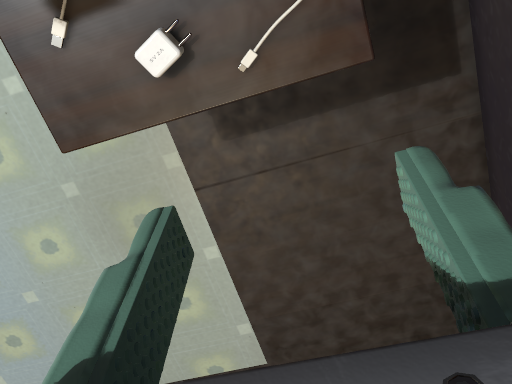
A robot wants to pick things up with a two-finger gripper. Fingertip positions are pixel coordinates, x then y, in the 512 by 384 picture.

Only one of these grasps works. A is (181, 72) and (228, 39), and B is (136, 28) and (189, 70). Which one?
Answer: B

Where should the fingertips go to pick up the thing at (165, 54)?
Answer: [[147, 24], [186, 65]]

